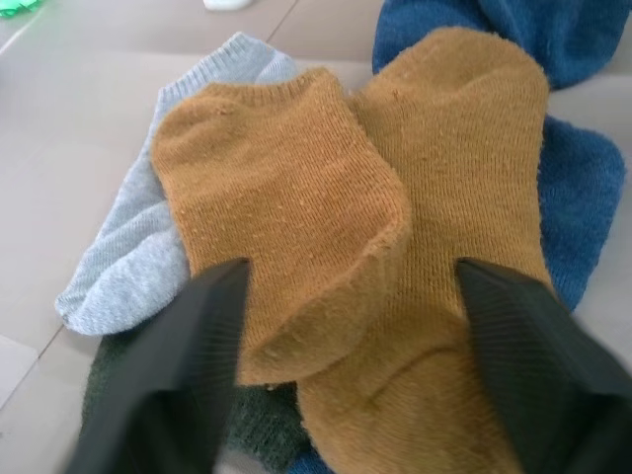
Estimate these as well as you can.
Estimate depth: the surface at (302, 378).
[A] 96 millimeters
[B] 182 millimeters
[A] 96 millimeters

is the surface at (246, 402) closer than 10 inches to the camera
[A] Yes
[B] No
[A] Yes

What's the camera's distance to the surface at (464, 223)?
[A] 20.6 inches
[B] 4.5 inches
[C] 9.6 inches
[B] 4.5 inches

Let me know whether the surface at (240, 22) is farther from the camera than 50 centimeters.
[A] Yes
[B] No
[B] No

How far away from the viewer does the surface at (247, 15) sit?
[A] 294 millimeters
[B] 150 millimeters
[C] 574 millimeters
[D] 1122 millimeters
[A] 294 millimeters

